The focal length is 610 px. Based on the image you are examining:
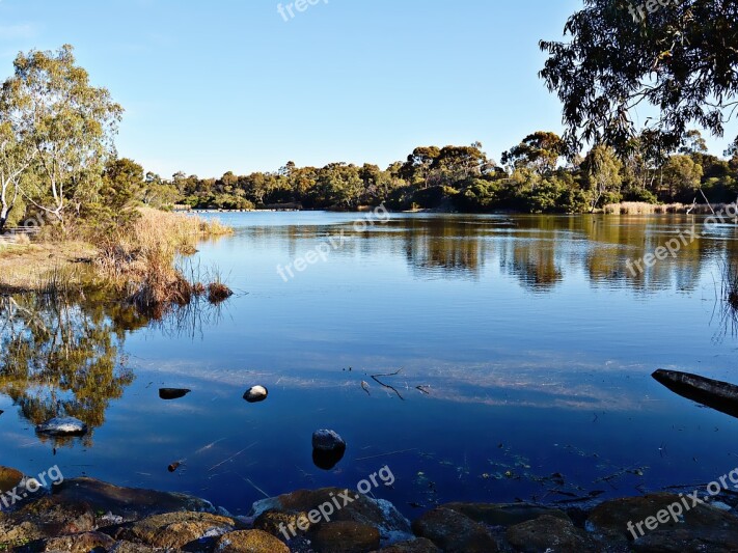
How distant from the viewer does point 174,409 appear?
7797 mm

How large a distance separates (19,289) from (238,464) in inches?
513

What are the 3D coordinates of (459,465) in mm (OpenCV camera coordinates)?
(906, 1897, 6149)

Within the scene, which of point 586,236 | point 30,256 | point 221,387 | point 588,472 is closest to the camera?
point 588,472

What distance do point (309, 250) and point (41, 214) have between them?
14.7 m

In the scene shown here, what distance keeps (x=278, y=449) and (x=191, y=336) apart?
6.06 m

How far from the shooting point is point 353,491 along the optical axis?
517 cm

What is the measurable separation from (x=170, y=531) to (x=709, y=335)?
36.6 ft

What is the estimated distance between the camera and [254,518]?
4.80 meters

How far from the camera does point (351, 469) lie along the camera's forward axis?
20.0 feet

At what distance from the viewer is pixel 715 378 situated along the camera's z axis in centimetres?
927

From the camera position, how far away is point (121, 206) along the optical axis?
29179 mm

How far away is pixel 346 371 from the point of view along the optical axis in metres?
9.49

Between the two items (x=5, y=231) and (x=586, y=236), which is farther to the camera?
(x=586, y=236)

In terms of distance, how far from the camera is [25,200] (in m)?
31.1

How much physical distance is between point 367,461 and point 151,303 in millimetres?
10354

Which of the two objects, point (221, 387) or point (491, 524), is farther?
point (221, 387)

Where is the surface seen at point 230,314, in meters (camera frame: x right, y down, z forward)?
(-3.23, 0.90, 14.27)

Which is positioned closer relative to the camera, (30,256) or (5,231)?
(30,256)

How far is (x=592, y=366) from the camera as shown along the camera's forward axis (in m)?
9.75

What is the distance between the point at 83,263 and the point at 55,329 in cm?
1013

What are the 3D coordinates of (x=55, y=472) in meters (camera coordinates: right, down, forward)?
(-3.04, 1.90, 5.90)

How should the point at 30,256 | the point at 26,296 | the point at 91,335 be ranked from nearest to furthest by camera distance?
the point at 91,335 → the point at 26,296 → the point at 30,256
